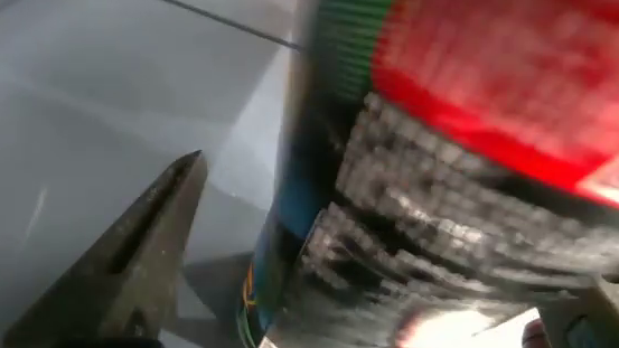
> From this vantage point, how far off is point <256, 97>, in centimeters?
About 23.9 cm.
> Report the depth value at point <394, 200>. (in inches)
About 2.2 in.
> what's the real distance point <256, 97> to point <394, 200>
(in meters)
About 0.196 m.
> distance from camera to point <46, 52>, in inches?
About 8.6 in.
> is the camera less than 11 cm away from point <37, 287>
Nope.
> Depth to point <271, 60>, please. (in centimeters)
About 26.5 cm.
